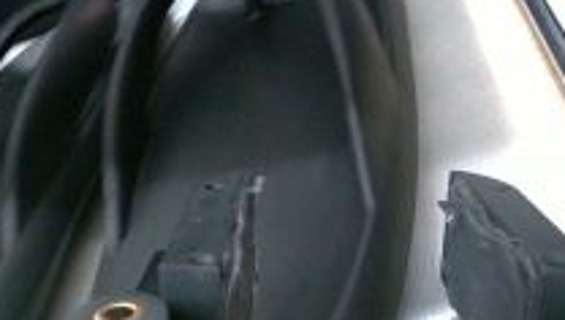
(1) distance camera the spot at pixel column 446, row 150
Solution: Looks like 8.1 in.
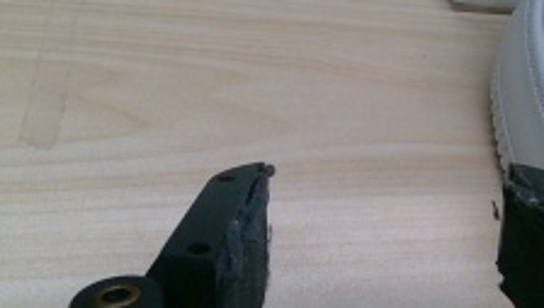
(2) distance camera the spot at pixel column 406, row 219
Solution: Looks like 5.7 in.
